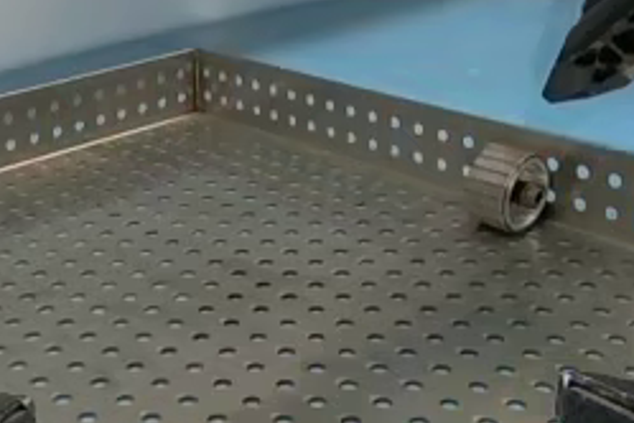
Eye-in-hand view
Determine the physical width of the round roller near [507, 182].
0.034 metres
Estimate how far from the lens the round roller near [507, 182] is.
0.400 metres
